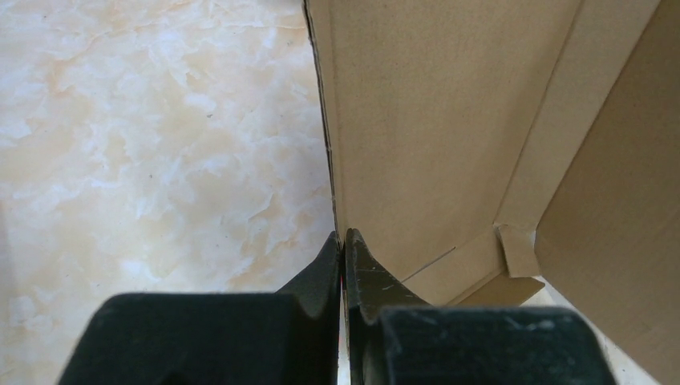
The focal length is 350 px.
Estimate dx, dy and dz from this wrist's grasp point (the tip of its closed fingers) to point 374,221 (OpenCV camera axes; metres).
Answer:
(0.014, -0.005, 0.019)

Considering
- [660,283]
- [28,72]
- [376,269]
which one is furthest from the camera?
[28,72]

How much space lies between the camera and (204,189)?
252 millimetres

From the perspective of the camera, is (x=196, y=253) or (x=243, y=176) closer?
(x=196, y=253)

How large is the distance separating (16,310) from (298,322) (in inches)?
10.53

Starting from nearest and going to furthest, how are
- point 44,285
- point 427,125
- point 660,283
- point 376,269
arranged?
point 376,269 < point 427,125 < point 660,283 < point 44,285

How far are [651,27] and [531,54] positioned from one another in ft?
0.153

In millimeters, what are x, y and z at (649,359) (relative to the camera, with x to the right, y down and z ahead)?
(167, 92, 189)

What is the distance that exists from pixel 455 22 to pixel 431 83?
23mm

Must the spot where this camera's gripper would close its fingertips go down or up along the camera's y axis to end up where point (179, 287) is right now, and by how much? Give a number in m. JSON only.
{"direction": "down", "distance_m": 0.043}

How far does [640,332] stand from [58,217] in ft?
1.198

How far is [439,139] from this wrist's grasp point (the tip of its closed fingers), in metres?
0.063

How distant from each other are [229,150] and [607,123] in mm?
241

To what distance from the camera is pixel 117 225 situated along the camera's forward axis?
0.235 metres

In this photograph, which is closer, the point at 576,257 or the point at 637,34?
the point at 637,34

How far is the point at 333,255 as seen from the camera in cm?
11.1

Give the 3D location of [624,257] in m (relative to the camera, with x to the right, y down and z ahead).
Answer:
(0.152, 0.036, 0.187)

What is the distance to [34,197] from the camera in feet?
0.767

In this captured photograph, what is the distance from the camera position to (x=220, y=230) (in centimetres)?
24.3

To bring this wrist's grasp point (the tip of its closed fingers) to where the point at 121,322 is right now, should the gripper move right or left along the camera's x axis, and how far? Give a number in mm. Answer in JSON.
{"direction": "left", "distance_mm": 21}

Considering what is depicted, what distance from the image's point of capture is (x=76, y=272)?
22.1 centimetres

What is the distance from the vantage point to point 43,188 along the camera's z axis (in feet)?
0.778

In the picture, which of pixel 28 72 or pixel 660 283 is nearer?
pixel 660 283

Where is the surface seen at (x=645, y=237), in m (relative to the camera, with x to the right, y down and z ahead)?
(0.153, 0.023, 0.174)

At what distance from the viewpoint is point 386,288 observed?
0.281 ft

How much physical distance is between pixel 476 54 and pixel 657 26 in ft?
0.261

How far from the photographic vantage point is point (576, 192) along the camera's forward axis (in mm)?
206
